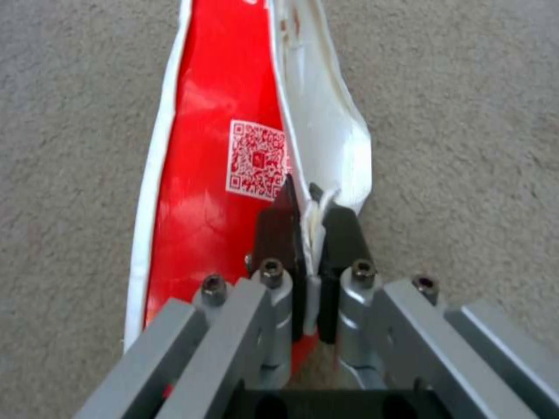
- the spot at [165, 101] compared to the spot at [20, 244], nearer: The spot at [20, 244]
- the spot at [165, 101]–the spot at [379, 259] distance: 0.119 metres
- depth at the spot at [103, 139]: 0.132 metres
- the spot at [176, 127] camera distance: 0.142 metres
